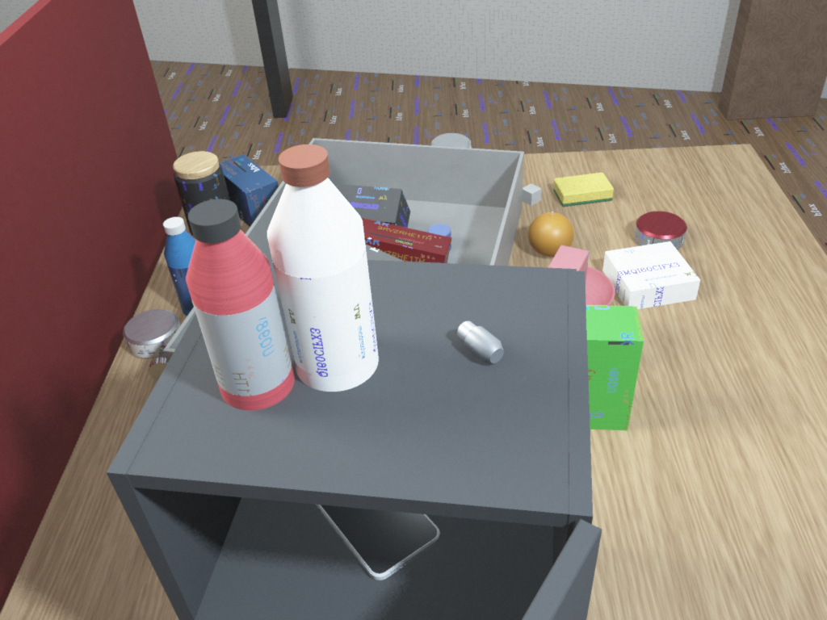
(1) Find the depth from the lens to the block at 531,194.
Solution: roughly 1.442 m
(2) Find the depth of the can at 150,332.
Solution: roughly 1.181 m
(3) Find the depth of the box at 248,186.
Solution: roughly 1.407 m
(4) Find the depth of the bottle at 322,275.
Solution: roughly 0.492 m
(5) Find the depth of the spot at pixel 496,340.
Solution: roughly 0.564 m
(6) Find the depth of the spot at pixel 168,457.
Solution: roughly 0.520 m
